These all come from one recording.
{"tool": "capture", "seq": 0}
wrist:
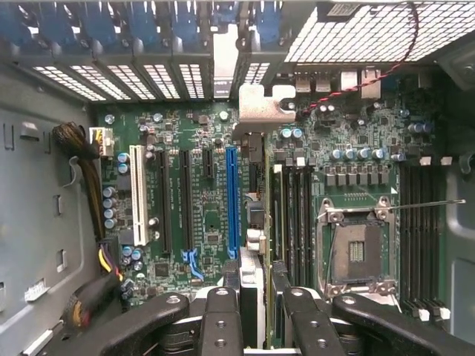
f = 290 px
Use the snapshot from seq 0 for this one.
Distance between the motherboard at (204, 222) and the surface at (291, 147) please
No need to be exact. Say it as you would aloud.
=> eleven centimetres
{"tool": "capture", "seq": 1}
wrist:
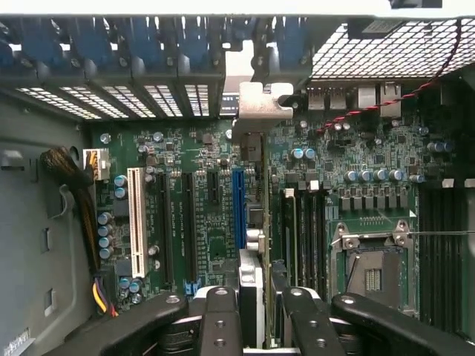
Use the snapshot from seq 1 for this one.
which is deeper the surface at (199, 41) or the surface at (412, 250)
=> the surface at (412, 250)
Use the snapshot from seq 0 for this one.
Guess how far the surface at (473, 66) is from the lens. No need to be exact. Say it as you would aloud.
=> twenty-one centimetres
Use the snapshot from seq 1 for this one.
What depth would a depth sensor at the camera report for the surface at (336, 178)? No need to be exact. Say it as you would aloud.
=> twenty-five centimetres
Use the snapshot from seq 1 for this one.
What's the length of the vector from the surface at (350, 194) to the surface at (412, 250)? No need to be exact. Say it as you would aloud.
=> eight centimetres
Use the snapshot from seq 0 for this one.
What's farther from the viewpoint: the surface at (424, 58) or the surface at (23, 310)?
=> the surface at (424, 58)
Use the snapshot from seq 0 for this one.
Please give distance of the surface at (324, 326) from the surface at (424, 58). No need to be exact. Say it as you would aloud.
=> twenty-four centimetres
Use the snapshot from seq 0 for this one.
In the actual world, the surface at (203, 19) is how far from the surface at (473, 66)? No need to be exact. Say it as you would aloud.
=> nineteen centimetres
